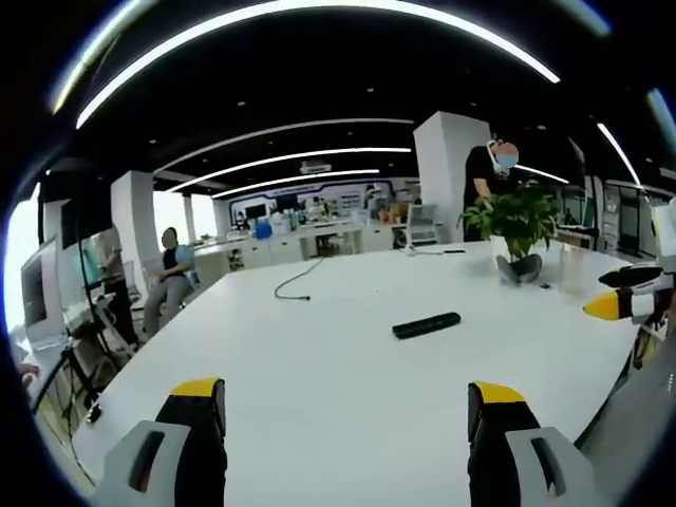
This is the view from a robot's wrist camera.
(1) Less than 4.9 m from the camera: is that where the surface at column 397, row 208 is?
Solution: yes
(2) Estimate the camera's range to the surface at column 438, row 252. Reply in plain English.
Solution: Somewhere near 1.05 m.
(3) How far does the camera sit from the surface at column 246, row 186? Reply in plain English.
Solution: Somewhere near 4.81 m.
